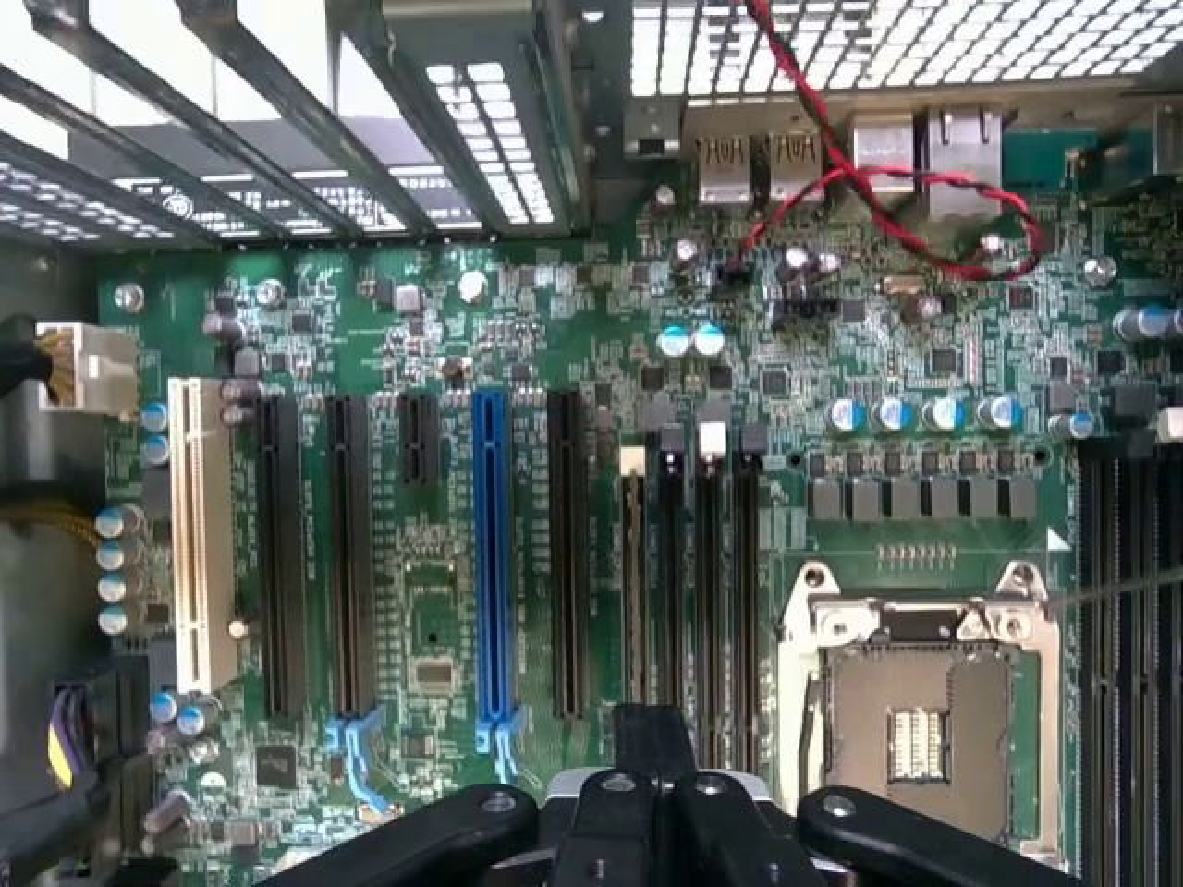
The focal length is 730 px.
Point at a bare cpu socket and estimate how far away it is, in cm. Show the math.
Position in the image: (915, 714)
Edges: (779, 713), (1060, 713)
Size in pixels = 1060 - 779 = 281 px
Physical size: about 7.7 cm
Depth = focal length * physical size / size in pixels = 730 * 7.7 / 281 = 20.0 cm
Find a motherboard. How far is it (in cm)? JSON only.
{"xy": [886, 333], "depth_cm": 19.9}
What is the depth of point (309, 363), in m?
0.21
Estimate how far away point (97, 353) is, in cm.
19.3
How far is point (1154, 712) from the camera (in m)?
0.20
